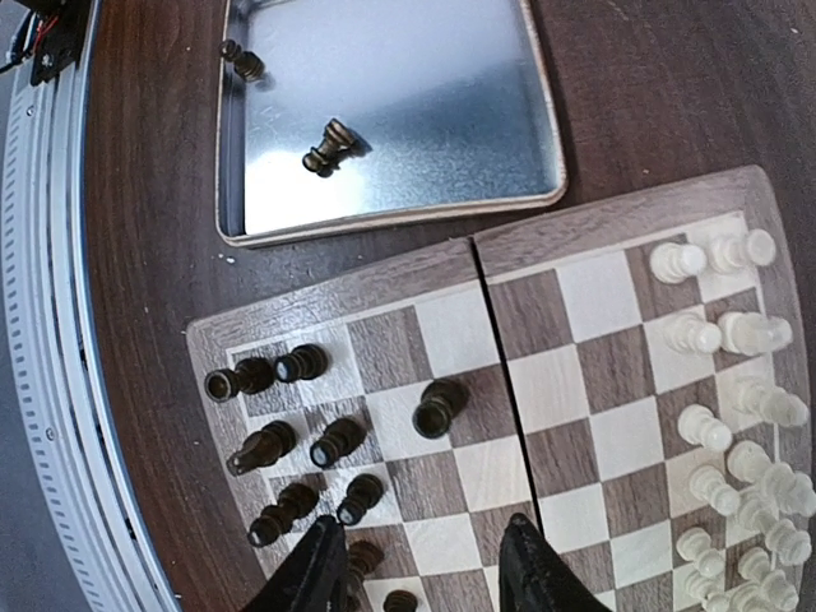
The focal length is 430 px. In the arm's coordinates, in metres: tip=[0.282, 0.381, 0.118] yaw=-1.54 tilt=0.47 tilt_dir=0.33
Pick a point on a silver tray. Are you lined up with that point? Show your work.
Silver tray: pixel (440, 86)
Going straight down, the gripper lands at: (449, 442)
Error right in the image: about -0.001 m
Error up in the image: about 0.163 m
Image right, in the arm's axes = (cos(yaw), sin(yaw)) = (cos(-1.54), sin(-1.54)) = (0.031, -1.000)
Image up, in the arm's axes = (-sin(yaw), cos(yaw)) = (1.000, 0.031)
Move = error right * image right + error up * image up = -0.001 * (0.031, -1.000) + 0.163 * (1.000, 0.031) = (0.163, 0.006) m
Goal = tip + move = (0.282, 0.381) + (0.163, 0.006) = (0.445, 0.387) m
Distance to move = sqrt(0.163^2 + 0.006^2) = 0.163 m
Lined up (within 0.02 m)? 0.163 >= 0.02, so no
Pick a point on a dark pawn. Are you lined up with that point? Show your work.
Dark pawn: pixel (296, 500)
Going straight down, the gripper lands at: (449, 442)
Error right in the image: about -0.066 m
Error up in the image: about -0.029 m
Image right, in the arm's axes = (cos(yaw), sin(yaw)) = (cos(-1.54), sin(-1.54)) = (0.031, -1.000)
Image up, in the arm's axes = (-sin(yaw), cos(yaw)) = (1.000, 0.031)
Move = error right * image right + error up * image up = -0.066 * (0.031, -1.000) + (-0.029) * (1.000, 0.031) = (-0.031, 0.065) m
Goal = tip + move = (0.282, 0.381) + (-0.031, 0.065) = (0.251, 0.446) m
Distance to move = sqrt((-0.031)^2 + 0.065^2) = 0.072 m
Lined up (within 0.02 m)? 0.072 >= 0.02, so no
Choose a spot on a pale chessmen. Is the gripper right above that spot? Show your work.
Pale chessmen: pixel (701, 427)
Going straight down, the gripper lands at: (449, 442)
Error right in the image: about 0.102 m
Error up in the image: about 0.005 m
Image right, in the arm's axes = (cos(yaw), sin(yaw)) = (cos(-1.54), sin(-1.54)) = (0.031, -1.000)
Image up, in the arm's axes = (-sin(yaw), cos(yaw)) = (1.000, 0.031)
Move = error right * image right + error up * image up = 0.102 * (0.031, -1.000) + 0.005 * (1.000, 0.031) = (0.008, -0.102) m
Goal = tip + move = (0.282, 0.381) + (0.008, -0.102) = (0.290, 0.279) m
Distance to move = sqrt(0.008^2 + (-0.102)^2) = 0.102 m
Lined up (within 0.02 m)? 0.102 >= 0.02, so no
